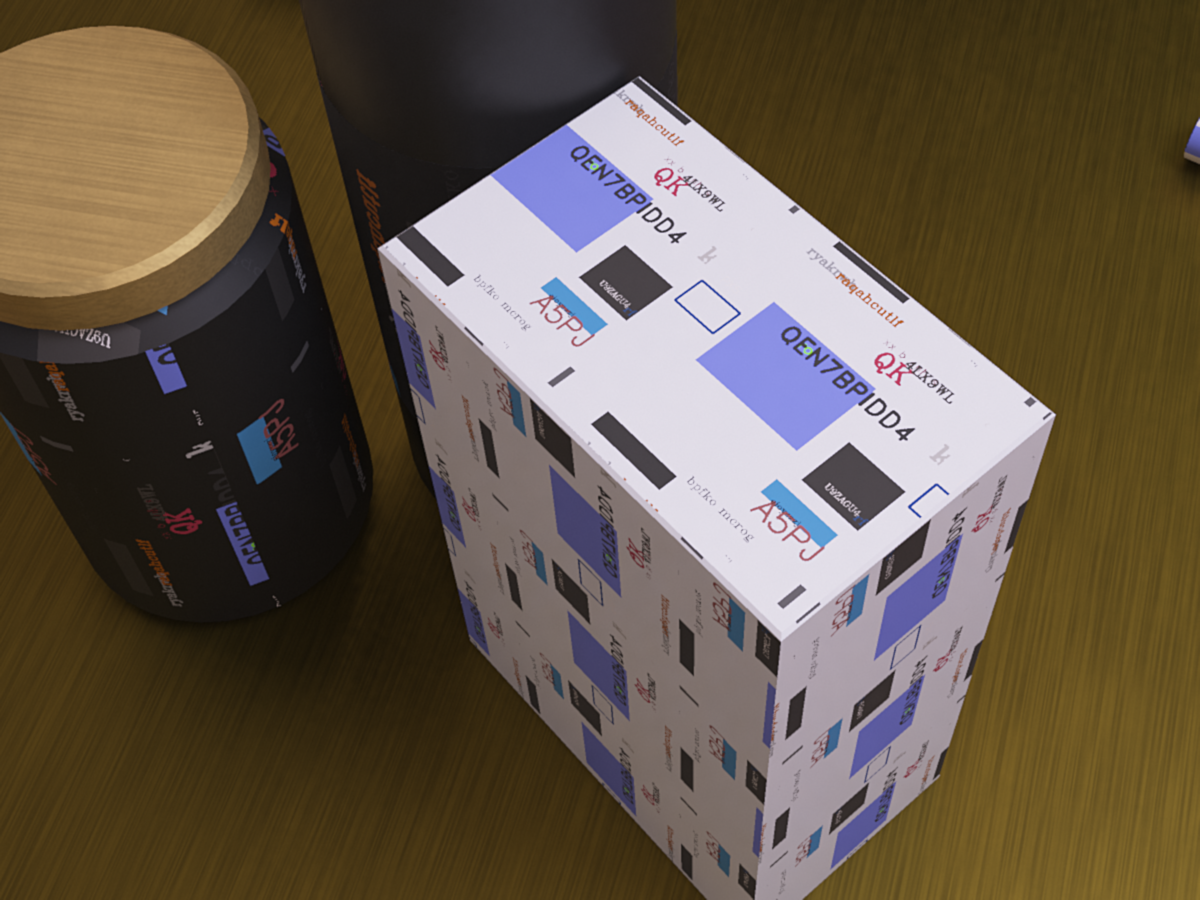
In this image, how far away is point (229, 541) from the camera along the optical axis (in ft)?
1.391

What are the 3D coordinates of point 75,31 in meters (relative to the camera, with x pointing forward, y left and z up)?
(0.380, 0.114, 0.091)

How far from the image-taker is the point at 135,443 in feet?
1.255

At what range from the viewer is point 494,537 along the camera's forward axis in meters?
0.374

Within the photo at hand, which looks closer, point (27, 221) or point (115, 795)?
point (27, 221)

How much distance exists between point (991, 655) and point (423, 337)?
0.193 meters

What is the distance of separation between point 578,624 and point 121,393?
4.23 inches

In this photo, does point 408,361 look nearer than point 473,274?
No

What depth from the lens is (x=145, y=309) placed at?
35.2 cm

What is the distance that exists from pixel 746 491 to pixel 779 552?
0.013 metres

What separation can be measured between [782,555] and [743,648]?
0.75 inches

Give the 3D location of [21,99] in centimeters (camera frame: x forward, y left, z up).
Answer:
(37.0, 12.3, 7.4)

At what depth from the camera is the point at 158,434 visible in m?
0.381

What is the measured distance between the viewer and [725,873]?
1.269ft

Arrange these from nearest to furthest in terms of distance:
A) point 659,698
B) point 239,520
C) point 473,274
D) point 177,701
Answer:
point 473,274, point 659,698, point 239,520, point 177,701

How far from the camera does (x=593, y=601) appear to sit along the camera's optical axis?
0.343 metres

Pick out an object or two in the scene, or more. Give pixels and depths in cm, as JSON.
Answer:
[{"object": "box", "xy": [709, 488], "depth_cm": 28.8}]

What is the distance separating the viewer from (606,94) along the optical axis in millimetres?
339
